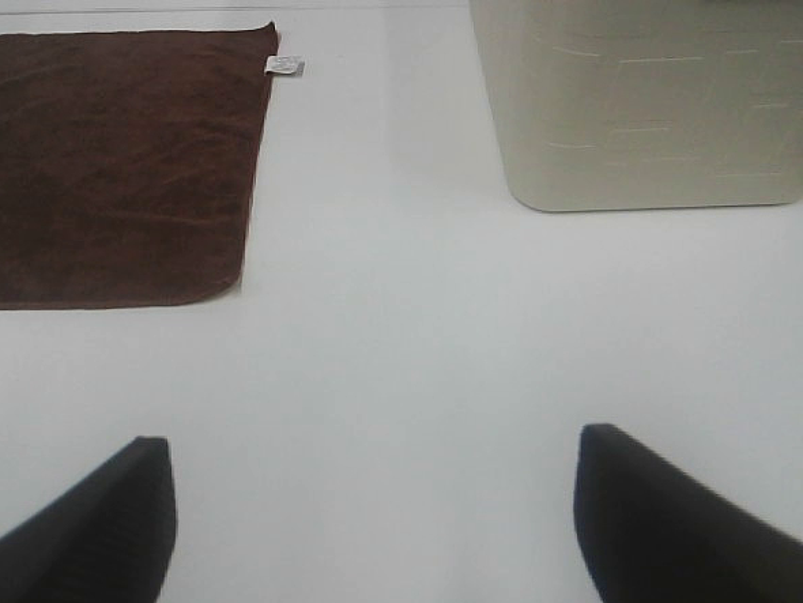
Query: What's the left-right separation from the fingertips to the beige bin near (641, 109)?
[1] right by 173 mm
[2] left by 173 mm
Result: 1
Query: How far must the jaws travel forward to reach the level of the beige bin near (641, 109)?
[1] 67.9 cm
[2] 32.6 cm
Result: 2
